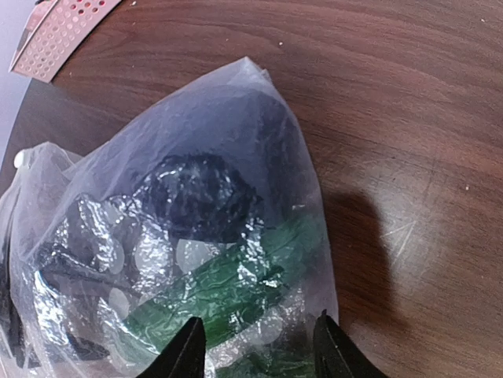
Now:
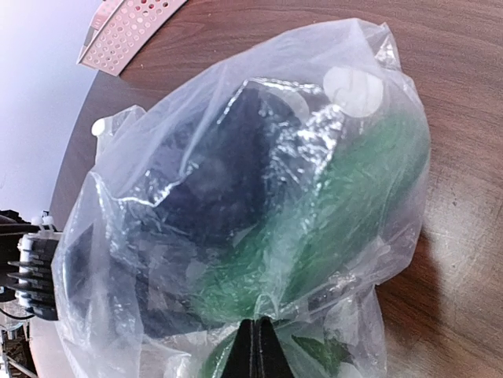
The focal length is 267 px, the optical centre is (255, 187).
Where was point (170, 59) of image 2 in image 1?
[94, 70]
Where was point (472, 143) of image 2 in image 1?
[374, 181]
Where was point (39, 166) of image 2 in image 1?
out of view
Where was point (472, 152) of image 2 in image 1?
[373, 191]
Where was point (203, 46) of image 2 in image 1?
[124, 59]
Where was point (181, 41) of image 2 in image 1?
[106, 51]
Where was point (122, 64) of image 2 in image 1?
[53, 70]
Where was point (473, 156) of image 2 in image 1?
[374, 195]
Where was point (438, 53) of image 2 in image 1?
[349, 79]
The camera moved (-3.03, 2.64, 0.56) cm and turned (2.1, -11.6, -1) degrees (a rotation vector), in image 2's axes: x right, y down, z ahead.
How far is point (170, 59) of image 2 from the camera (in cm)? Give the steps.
Match in image 1: (94, 70)
Lens distortion: too large to triangulate
Depth: about 30.4 cm
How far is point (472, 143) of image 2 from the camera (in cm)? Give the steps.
Match in image 1: (374, 181)
Lens distortion: too large to triangulate
Depth: about 11.0 cm
